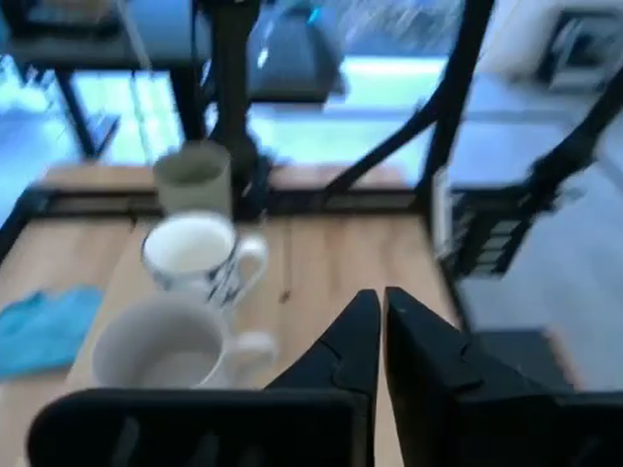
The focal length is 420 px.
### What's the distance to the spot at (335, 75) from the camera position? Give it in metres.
Approx. 1.062 m

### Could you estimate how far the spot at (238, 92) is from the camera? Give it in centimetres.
Approx. 59.8 cm

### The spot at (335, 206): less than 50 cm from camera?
No

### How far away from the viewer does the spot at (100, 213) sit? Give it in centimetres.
Approx. 78.2 cm

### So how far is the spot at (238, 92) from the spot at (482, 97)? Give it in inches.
Approx. 115.0 in

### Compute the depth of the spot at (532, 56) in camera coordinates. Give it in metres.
Approx. 3.120 m

